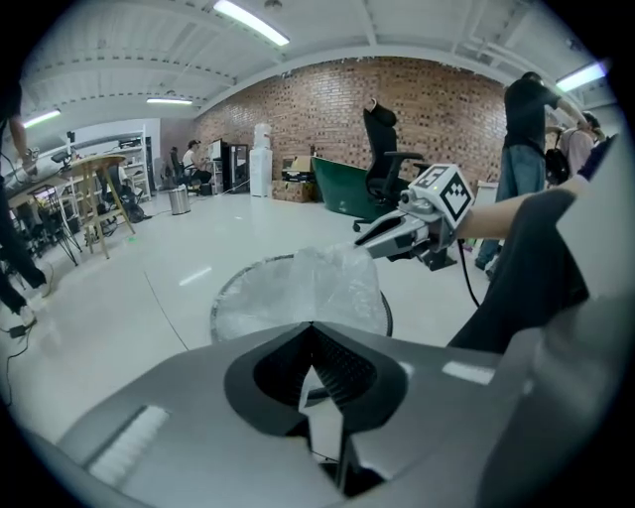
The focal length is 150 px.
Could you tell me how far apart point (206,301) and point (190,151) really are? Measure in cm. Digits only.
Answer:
368
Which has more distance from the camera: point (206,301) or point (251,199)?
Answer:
point (251,199)
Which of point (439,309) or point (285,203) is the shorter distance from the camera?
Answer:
point (439,309)
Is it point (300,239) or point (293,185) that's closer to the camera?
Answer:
point (300,239)
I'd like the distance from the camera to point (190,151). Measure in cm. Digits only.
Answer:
229
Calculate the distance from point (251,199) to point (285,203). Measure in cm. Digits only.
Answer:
62
